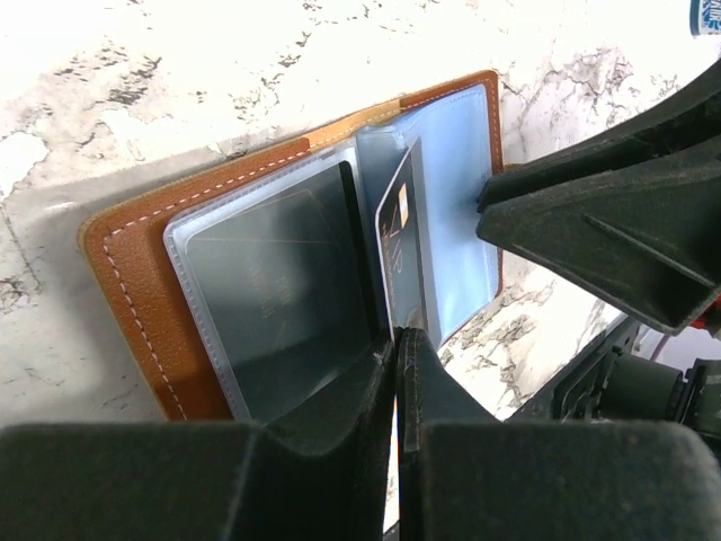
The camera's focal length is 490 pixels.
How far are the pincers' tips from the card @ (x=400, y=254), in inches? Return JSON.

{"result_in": 1.0}

